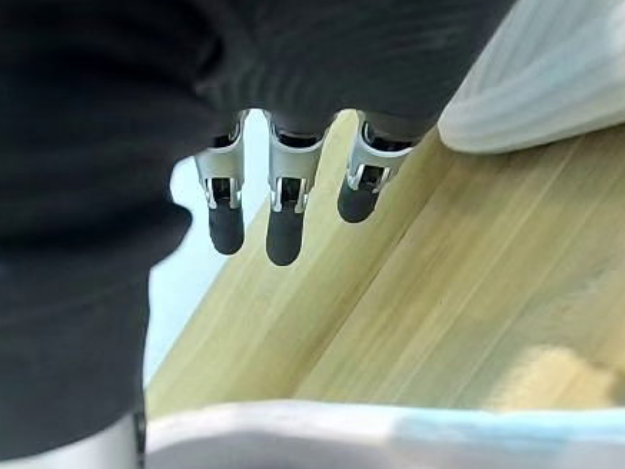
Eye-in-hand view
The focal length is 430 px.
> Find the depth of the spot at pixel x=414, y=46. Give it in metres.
Roughly 0.070 m.
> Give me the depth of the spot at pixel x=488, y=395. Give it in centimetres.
Roughly 10.4 cm.
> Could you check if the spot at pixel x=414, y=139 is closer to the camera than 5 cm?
No.
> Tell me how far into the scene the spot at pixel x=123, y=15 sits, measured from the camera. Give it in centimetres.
Roughly 4.0 cm.
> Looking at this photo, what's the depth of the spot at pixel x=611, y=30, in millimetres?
Roughly 99 mm.
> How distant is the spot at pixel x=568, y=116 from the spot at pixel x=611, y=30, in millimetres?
Roughly 20 mm.
